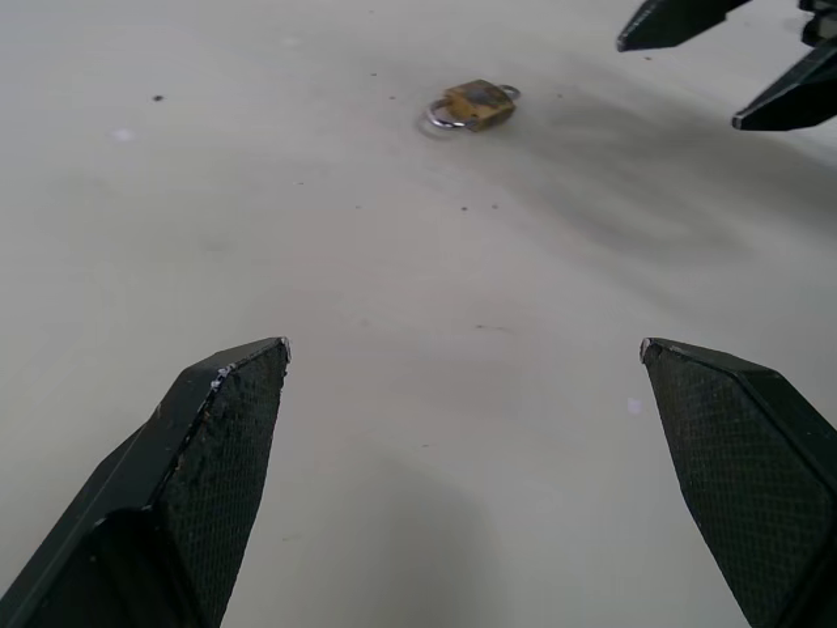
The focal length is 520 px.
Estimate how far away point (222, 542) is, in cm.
7.0
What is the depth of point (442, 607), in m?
0.099
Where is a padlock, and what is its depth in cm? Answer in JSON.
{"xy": [474, 104], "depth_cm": 22.0}
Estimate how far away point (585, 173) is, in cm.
20.9
